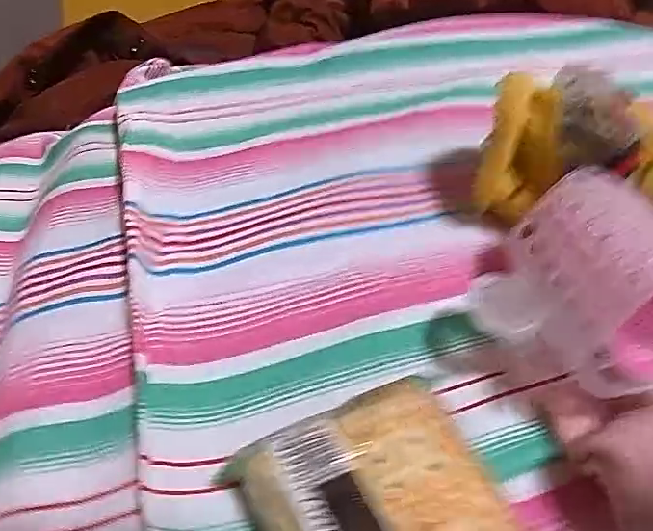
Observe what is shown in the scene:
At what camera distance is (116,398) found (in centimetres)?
15.9

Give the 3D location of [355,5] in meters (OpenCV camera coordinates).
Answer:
(0.013, -0.270, 0.572)

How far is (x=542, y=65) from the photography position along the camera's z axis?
0.300 m

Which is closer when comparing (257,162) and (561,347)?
(561,347)

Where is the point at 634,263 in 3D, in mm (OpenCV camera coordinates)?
(70, -3, 126)

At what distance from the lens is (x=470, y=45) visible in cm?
30.8

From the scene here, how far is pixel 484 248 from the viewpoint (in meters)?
0.198

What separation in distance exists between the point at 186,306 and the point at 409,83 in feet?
0.542

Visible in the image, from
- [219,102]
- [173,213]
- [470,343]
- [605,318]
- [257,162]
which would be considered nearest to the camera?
[605,318]

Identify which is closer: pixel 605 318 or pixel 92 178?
pixel 605 318

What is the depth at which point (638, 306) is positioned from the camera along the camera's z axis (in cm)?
11.8

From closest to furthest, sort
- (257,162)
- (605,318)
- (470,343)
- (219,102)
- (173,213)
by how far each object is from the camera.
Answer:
1. (605,318)
2. (470,343)
3. (173,213)
4. (257,162)
5. (219,102)

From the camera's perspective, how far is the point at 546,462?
0.451 ft

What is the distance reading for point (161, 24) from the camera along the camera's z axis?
2.238 feet

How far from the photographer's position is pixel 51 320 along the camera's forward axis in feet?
0.606

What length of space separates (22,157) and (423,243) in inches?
8.94

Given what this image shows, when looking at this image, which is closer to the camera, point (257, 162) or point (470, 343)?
point (470, 343)

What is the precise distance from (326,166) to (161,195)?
0.064 m

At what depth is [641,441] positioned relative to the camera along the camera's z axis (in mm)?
116

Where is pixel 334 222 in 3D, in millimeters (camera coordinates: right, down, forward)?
(2, -15, 210)

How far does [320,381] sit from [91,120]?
0.708 ft

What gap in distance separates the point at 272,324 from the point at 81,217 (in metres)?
0.104

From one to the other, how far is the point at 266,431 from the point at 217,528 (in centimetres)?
3.0
